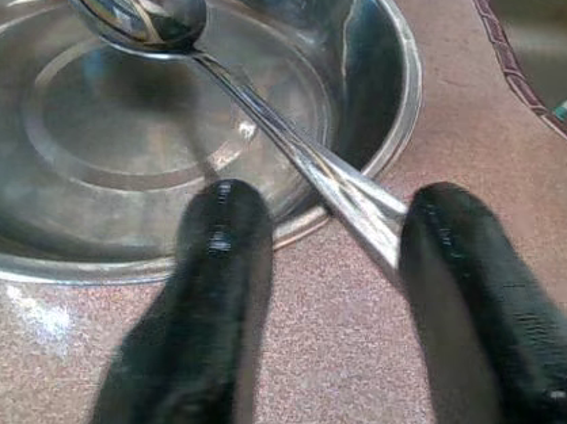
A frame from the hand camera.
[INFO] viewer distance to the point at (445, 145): 188 millimeters
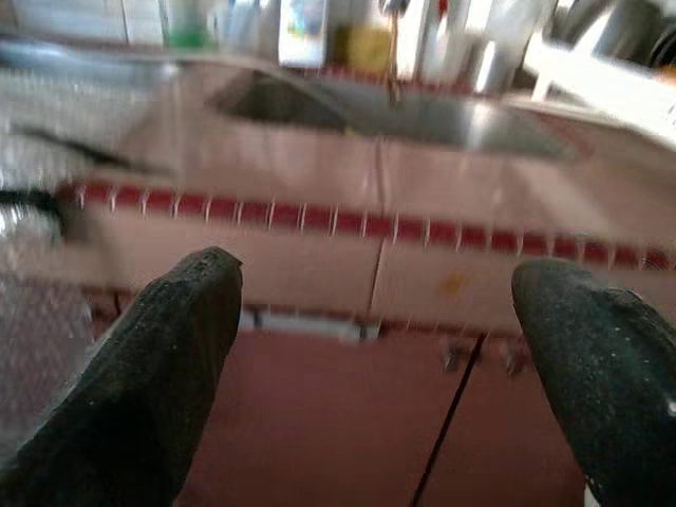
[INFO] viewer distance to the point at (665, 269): 257 millimeters
